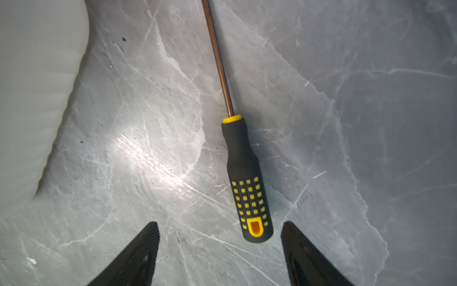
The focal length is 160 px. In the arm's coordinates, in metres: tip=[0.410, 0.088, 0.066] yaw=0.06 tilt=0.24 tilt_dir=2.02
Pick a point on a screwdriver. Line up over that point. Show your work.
Screwdriver: at (243, 166)
Spot straight below the gripper: (228, 183)
Gap right in the image: about 0.013 m
Gap up in the image: about 0.025 m
Image right, in the arm's axes = (cos(yaw), sin(yaw)) = (cos(0.06), sin(0.06)) = (0.998, 0.060)
Image up, in the arm's axes = (-sin(yaw), cos(yaw)) = (-0.060, 0.998)
Move = gap right * image right + gap up * image up = 0.013 * (0.998, 0.060) + 0.025 * (-0.060, 0.998) = (0.011, 0.026) m
Target = tip + move = (0.410, 0.088) + (0.011, 0.026) = (0.421, 0.114) m
Distance to move = sqrt(0.011^2 + 0.026^2) = 0.028 m
Lined up already (within 0.02 m)? 0.028 >= 0.02, so no
